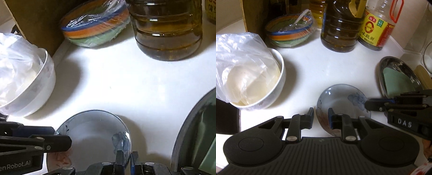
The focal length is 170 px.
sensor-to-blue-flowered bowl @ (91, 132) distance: 0.18 m.
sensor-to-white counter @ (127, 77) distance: 0.26 m.
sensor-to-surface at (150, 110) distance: 0.21 m.
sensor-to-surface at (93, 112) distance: 0.18 m.
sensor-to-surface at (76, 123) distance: 0.19 m.
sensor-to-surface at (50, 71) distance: 0.26 m.
